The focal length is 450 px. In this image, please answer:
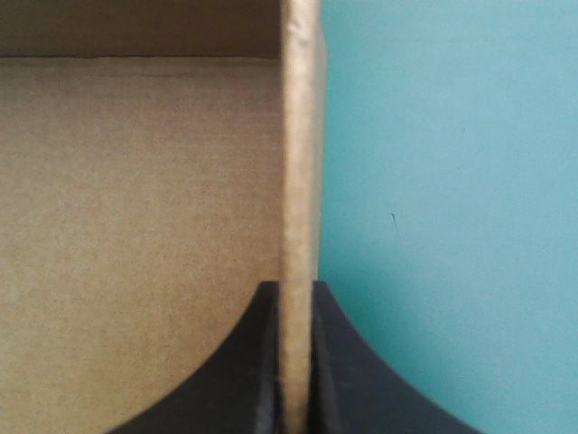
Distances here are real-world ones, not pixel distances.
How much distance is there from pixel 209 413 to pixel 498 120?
0.34 m

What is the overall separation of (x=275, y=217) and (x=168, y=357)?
0.07m

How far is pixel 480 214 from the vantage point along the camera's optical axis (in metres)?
0.33

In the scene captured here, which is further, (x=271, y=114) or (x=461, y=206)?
(x=461, y=206)

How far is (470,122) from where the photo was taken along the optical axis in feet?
1.15

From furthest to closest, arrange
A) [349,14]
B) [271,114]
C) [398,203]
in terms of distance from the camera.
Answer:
1. [349,14]
2. [398,203]
3. [271,114]

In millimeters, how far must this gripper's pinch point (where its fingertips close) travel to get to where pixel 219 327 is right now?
66

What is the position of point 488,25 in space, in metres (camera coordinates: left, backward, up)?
(-0.166, -0.374, 0.141)

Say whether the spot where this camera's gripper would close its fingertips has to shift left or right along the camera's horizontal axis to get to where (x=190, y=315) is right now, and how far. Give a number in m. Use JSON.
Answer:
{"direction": "left", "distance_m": 0.040}

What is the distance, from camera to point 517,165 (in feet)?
1.09

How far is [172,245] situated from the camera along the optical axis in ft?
0.58

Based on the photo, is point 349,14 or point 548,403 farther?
point 349,14

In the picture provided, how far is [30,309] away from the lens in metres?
0.18

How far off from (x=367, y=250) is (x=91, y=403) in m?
0.21

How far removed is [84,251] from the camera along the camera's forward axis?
0.18 meters

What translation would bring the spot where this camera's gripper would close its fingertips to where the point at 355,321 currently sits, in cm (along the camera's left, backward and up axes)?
(-4.8, -20.4, -5.9)

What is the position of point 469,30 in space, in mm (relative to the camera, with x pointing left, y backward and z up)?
(-152, -378, 139)

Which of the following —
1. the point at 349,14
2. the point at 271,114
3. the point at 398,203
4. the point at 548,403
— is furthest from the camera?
the point at 349,14

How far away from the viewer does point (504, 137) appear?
34.0 cm

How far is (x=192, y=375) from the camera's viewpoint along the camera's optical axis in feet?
0.25

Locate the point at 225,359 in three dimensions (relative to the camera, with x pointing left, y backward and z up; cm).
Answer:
(1.1, -8.0, -2.9)

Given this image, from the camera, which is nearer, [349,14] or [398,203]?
[398,203]

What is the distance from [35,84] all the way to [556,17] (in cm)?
37.7

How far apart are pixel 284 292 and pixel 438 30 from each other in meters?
0.37

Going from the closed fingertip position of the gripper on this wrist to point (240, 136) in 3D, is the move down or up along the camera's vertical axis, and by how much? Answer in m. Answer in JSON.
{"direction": "up", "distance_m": 0.056}

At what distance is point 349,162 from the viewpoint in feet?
1.21

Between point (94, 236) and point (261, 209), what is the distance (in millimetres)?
68
